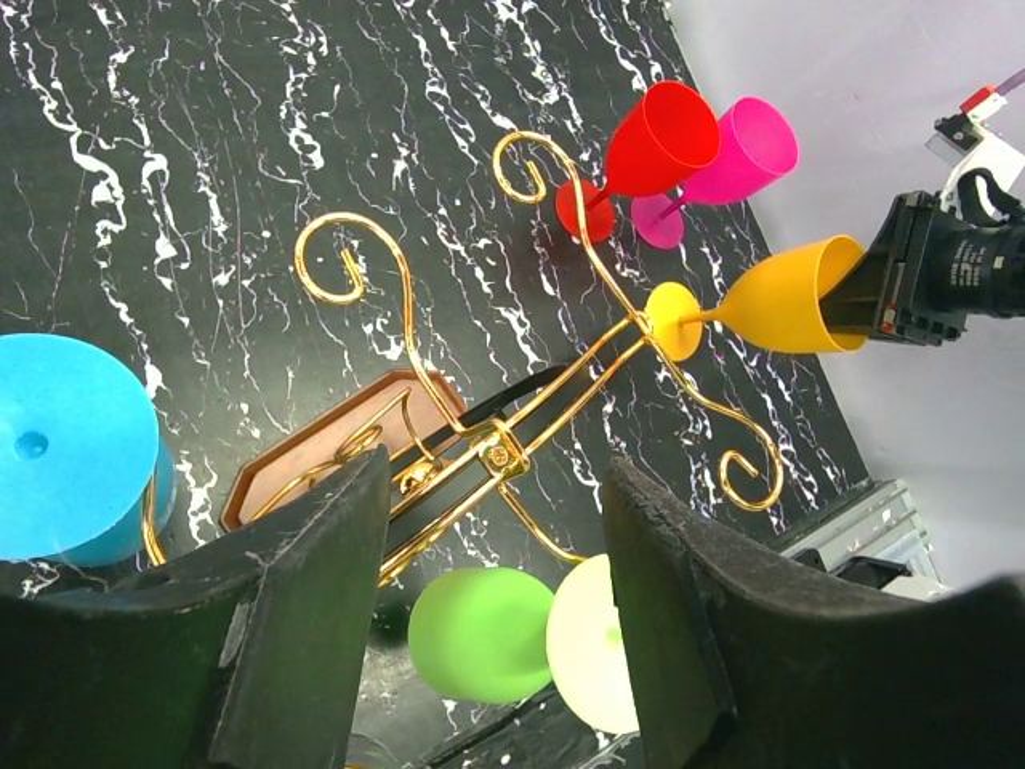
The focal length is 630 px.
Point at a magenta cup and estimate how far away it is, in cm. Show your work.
Pixel: (759, 152)
Edges: (651, 244), (784, 117)
Size in pixels = √((784 − 651)² + (244 − 117)²) = 184 px
True size ≈ 18.4 cm
Distance = focal length × true size ÷ size in pixels = 630 × 18.4 ÷ 184 = 63.0 cm
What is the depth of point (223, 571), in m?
0.078
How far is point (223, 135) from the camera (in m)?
0.541
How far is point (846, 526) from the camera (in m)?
0.739
